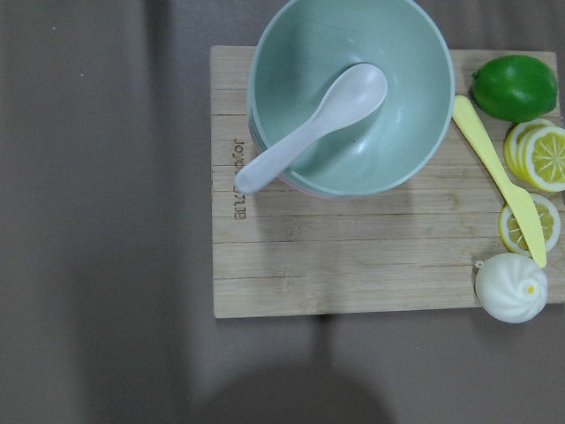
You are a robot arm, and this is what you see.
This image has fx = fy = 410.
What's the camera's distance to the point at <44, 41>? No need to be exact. 0.36 metres or so.
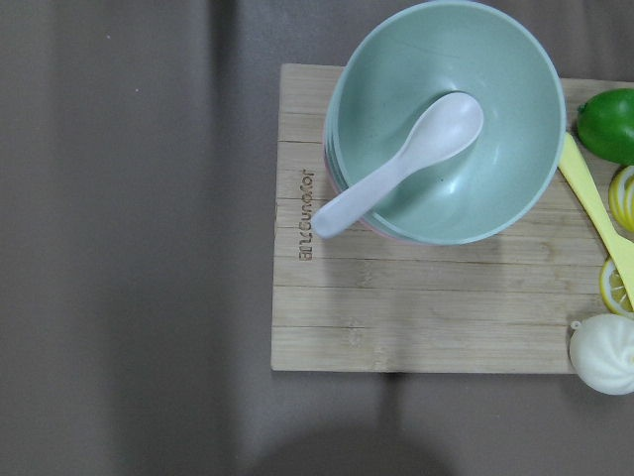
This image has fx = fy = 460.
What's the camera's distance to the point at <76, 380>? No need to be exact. 0.35 metres or so.
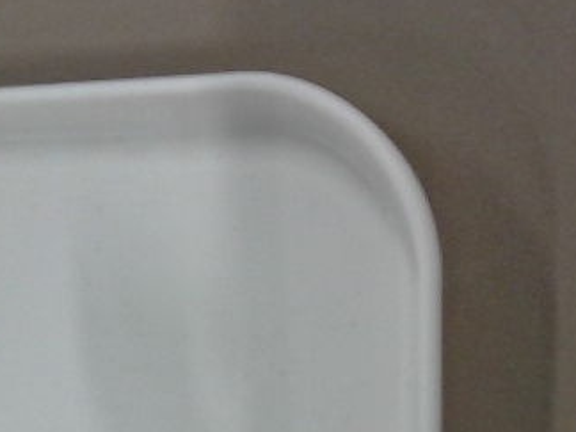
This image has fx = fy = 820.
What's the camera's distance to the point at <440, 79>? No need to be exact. 0.15 metres or so.
